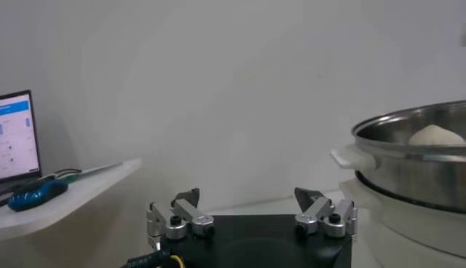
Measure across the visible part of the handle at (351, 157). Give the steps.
True size: about 5.8 cm
Edge pixels: (333, 157), (373, 157)
Size in the image = 373 - 333 = 40 px
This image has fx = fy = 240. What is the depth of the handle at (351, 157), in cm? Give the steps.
Distance from the camera = focal length * true size / size in the image = 240 * 5.8 / 40 = 34.8 cm
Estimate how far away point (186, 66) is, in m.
0.66
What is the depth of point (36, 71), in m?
0.70
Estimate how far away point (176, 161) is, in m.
0.70
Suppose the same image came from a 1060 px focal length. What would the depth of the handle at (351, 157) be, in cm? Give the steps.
Distance from the camera = focal length * true size / size in the image = 1060 * 5.8 / 40 = 153.7 cm
